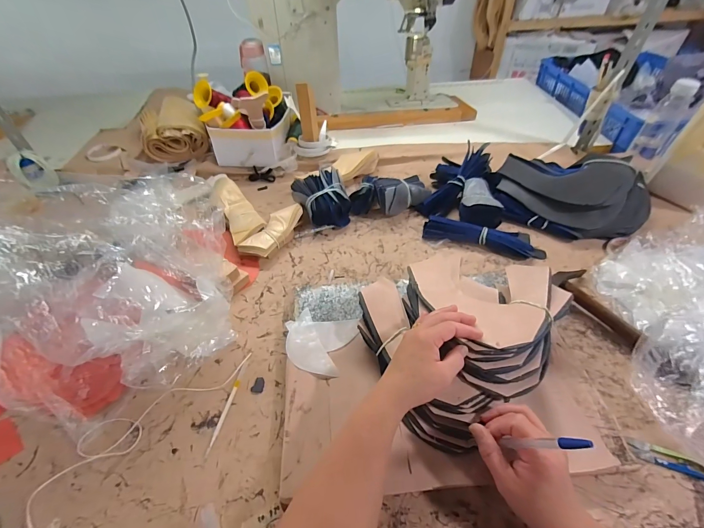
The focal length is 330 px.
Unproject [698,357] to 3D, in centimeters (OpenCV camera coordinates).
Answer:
(43.5, 11.8, 41.0)

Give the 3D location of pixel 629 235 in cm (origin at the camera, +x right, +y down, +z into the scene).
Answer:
(53.7, -5.5, 63.1)

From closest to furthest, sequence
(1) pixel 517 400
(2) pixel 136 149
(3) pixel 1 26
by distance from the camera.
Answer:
(1) pixel 517 400 < (2) pixel 136 149 < (3) pixel 1 26

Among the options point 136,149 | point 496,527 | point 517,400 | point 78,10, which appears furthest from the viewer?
point 78,10

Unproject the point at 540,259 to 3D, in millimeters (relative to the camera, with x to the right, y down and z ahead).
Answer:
(352, -9, 608)

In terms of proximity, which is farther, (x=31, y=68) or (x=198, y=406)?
(x=31, y=68)

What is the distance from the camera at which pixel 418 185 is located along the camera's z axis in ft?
2.266

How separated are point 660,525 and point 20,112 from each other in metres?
1.697

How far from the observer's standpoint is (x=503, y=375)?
37.5 centimetres

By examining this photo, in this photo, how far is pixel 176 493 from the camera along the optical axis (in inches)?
14.56

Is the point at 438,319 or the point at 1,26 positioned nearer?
the point at 438,319

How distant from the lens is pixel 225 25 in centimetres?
104.5

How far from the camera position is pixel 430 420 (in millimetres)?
385

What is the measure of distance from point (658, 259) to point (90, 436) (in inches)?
35.07

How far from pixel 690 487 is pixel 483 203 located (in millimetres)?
467

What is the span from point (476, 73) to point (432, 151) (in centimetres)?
161.6

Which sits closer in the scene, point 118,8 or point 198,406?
point 198,406

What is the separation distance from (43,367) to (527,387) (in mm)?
648

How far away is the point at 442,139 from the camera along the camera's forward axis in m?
0.935

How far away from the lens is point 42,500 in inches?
14.18

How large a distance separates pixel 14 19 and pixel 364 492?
1.736 m

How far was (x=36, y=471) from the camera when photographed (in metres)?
0.390

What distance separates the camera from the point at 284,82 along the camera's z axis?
3.007ft
